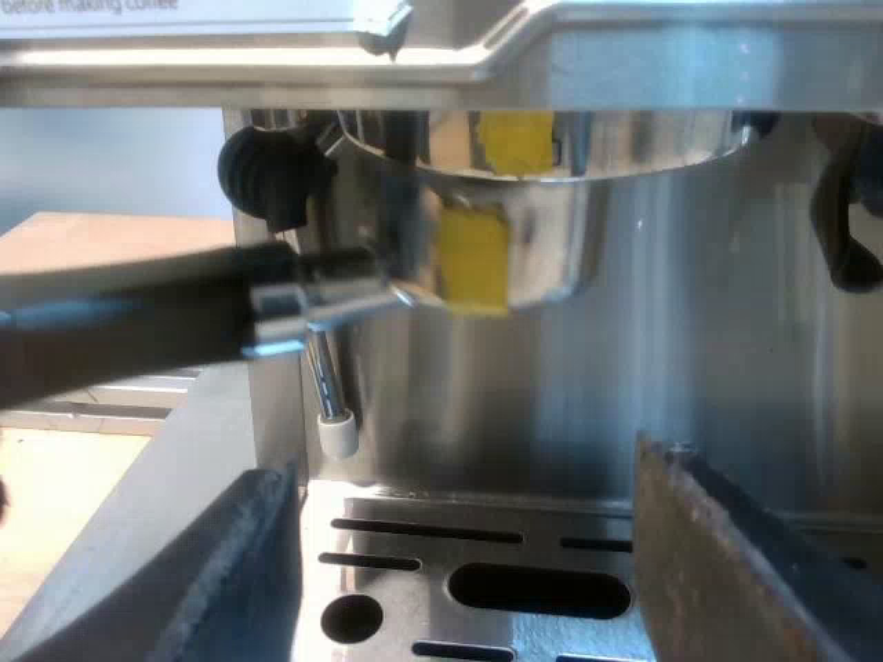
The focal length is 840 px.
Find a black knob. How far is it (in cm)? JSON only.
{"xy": [269, 174], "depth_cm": 24.1}
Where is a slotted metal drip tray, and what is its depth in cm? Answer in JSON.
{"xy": [414, 552], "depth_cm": 28.0}
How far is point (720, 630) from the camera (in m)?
0.095
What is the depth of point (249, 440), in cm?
34.4
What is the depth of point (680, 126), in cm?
14.8
